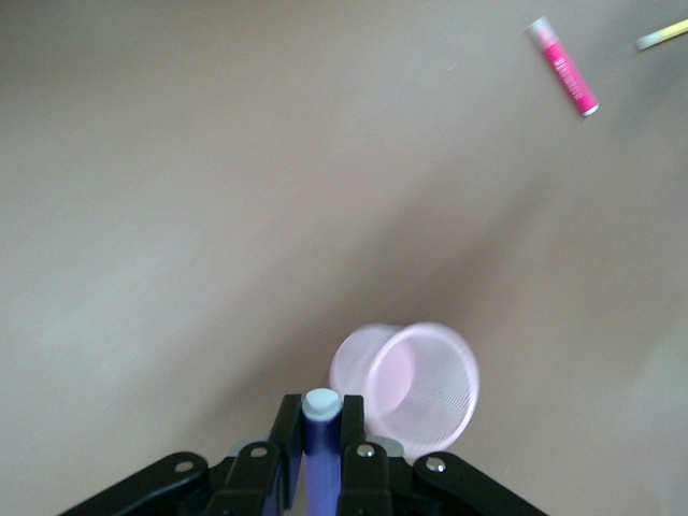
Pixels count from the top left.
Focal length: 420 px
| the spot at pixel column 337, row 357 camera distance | 14.8 inches |
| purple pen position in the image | column 319, row 443 |
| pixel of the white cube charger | White cube charger not visible |
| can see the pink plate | No |
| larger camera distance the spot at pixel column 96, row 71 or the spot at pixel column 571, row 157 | The spot at pixel column 571, row 157 |
